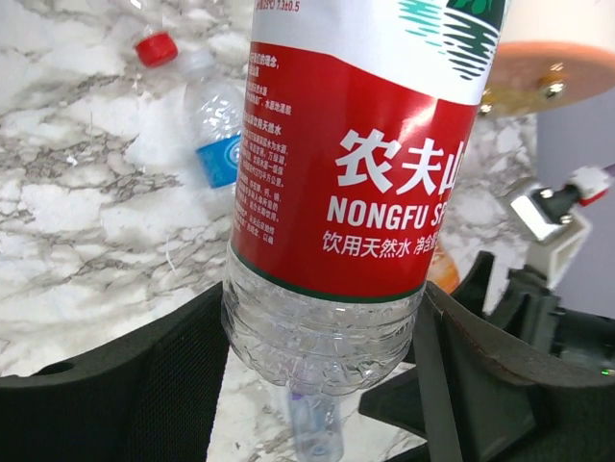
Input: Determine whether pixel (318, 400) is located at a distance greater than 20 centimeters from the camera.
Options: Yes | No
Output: Yes
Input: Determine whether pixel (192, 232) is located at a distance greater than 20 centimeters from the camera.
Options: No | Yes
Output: Yes
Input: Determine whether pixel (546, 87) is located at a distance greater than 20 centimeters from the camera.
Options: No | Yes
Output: Yes
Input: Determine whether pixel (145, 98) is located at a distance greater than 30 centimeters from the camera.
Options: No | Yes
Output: Yes
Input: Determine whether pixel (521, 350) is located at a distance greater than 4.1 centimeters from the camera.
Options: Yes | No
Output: Yes
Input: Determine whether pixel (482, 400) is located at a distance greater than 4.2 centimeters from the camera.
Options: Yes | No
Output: Yes
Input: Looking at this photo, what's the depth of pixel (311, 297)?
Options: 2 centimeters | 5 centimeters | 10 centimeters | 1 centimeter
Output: 10 centimeters
